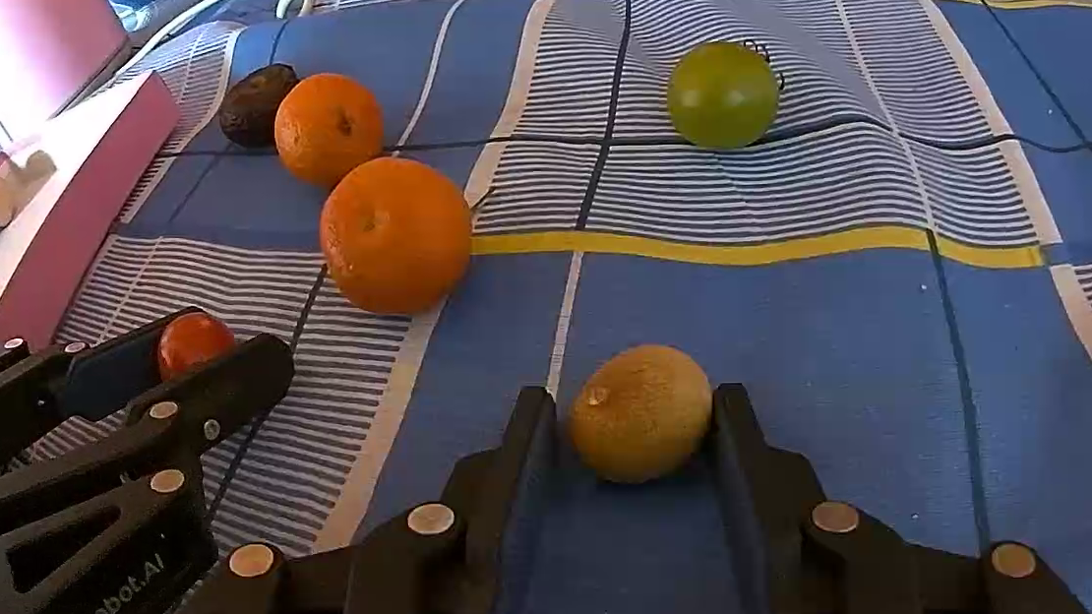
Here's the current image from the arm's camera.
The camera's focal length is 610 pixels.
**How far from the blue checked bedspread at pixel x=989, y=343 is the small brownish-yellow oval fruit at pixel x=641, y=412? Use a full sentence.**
The direct distance between the small brownish-yellow oval fruit at pixel x=641, y=412 and the blue checked bedspread at pixel x=989, y=343 works out to 8.3 centimeters.

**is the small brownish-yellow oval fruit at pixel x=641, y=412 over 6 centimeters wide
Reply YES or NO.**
NO

